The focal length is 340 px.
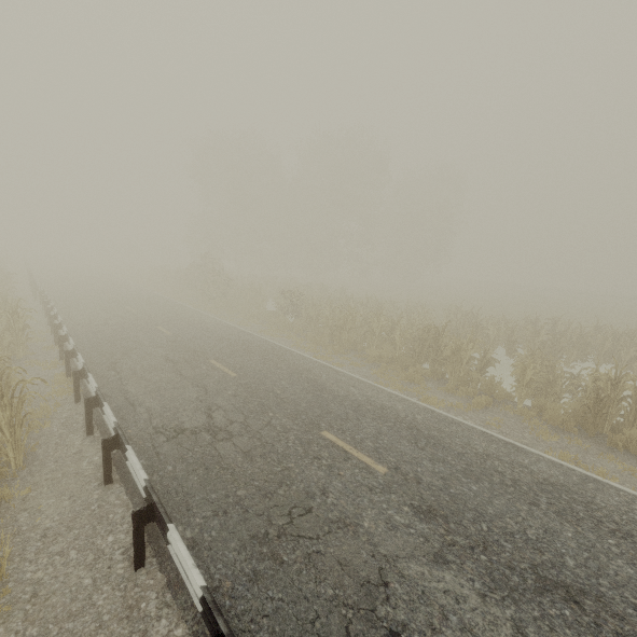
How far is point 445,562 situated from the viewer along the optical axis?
4771 mm

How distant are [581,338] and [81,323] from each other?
23.9 m

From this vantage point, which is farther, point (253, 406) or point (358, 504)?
point (253, 406)

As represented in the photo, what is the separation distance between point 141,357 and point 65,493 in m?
6.69

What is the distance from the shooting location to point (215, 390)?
31.7ft

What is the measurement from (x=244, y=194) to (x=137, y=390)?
107 ft

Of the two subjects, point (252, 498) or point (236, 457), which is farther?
point (236, 457)

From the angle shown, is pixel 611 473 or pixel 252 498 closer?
pixel 252 498

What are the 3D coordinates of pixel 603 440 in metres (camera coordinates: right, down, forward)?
(7.27, 3.11, 9.07)

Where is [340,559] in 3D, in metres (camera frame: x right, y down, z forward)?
(0.28, 3.26, 4.70)

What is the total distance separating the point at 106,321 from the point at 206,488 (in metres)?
14.0

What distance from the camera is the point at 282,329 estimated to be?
716 inches

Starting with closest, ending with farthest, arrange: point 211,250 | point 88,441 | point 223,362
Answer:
1. point 88,441
2. point 223,362
3. point 211,250

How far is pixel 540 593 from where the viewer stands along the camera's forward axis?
4.43m

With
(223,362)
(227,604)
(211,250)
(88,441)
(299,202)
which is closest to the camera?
(227,604)

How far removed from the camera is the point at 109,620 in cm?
395

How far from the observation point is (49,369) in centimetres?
1092

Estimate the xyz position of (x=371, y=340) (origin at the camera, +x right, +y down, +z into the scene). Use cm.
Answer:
(229, 93, 1520)

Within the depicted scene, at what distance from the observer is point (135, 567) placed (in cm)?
449

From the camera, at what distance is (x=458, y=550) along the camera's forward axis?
4.97 m
